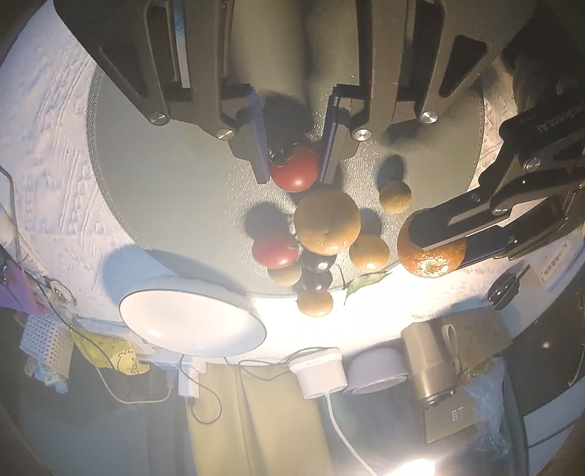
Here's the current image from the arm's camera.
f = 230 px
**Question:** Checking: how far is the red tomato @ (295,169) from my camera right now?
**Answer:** Approx. 4.3 inches

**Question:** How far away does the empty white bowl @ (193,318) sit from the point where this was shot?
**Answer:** Approx. 9.8 inches

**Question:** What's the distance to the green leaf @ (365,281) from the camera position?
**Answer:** Approx. 9.5 inches

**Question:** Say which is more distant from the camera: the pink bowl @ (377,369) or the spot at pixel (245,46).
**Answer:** The pink bowl @ (377,369)

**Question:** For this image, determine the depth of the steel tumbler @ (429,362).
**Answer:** Approx. 11.5 inches

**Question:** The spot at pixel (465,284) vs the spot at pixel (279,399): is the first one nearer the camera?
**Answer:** Yes

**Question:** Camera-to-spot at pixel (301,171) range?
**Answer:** Approx. 4.3 inches

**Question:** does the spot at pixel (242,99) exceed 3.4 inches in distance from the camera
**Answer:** No

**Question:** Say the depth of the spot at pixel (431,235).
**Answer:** Approx. 3.6 inches

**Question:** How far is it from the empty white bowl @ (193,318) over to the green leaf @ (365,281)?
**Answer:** Approx. 8.4 inches

